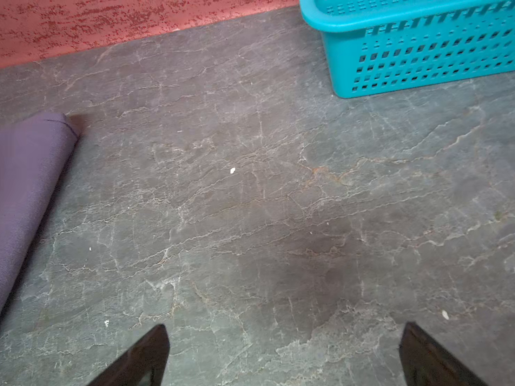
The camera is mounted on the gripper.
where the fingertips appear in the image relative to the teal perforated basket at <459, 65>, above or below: below
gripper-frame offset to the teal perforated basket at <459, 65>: right by 7.2 inches, up by 3.9 inches, forward by 8.6 inches
